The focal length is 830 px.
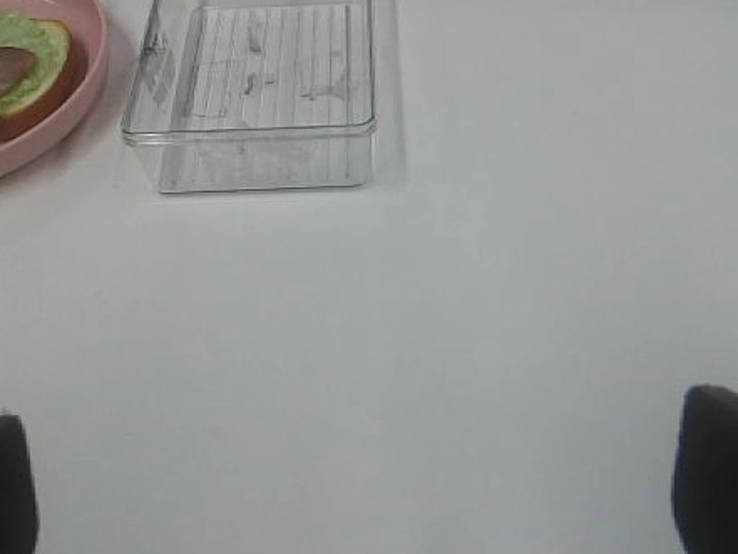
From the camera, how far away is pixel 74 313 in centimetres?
40.2

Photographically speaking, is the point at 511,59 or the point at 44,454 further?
the point at 511,59

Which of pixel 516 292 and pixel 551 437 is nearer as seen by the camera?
pixel 551 437

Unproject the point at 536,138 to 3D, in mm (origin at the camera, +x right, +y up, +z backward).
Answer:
(93, 77, -466)

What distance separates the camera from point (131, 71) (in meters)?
0.519

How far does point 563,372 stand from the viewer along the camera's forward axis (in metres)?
0.374

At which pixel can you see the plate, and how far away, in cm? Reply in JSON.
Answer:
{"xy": [81, 79], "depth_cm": 50.2}

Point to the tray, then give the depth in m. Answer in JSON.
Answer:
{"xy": [253, 59], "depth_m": 0.525}

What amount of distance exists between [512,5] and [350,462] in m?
0.331

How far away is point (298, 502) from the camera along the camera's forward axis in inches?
13.43

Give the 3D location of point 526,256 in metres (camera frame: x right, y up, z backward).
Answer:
(0.077, 0.010, -0.415)

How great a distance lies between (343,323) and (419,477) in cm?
8.3

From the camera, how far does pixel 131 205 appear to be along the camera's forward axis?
1.457 ft

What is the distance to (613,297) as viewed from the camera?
398 millimetres

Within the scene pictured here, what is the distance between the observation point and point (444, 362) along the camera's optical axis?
1.244ft

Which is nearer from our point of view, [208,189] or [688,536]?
[688,536]

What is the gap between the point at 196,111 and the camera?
1.636 ft

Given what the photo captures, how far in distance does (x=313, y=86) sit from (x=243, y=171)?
0.095 meters

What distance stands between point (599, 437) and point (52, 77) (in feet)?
1.168
